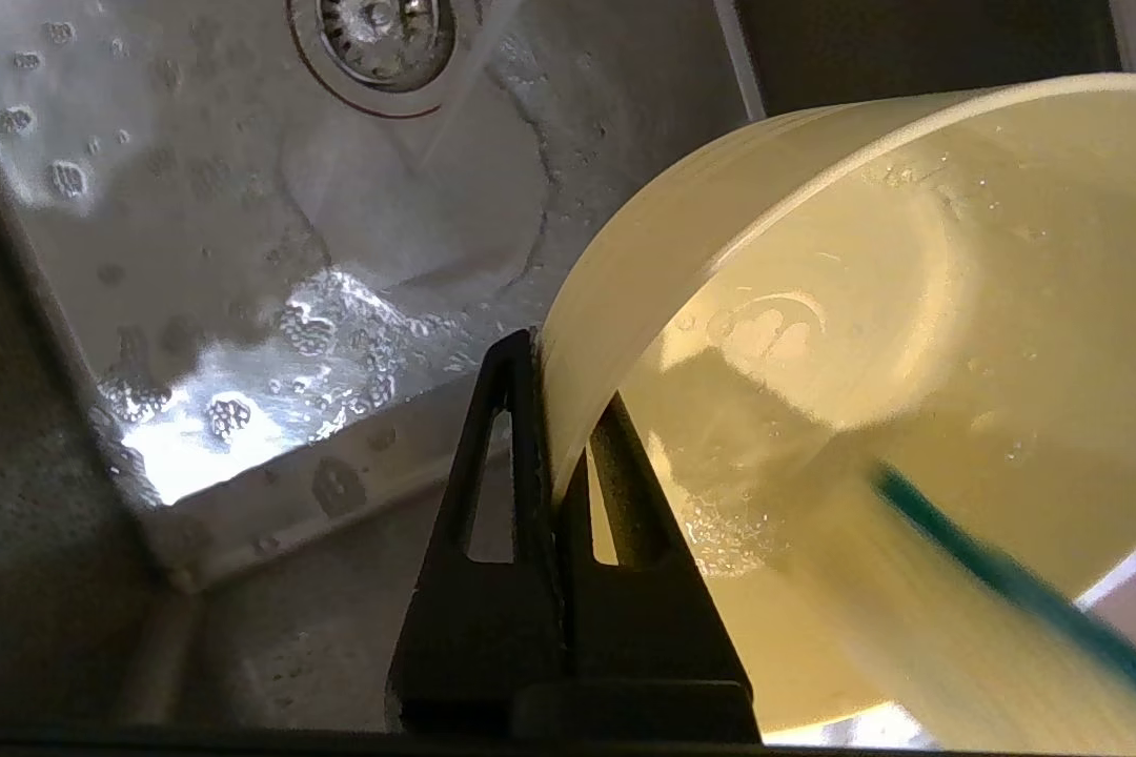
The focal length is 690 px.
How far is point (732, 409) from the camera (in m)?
0.166
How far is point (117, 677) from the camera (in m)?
0.269
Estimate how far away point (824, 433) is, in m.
0.168
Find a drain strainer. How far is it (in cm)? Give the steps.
Location: (388, 38)
Edges: (326, 46), (452, 46)
Apparent span = 452 - 326 = 126 px
Actual span ≈ 7.6 cm
Distance from the camera = focal length · actual span / apparent span = 690 · 7.6 / 126 = 41.6 cm
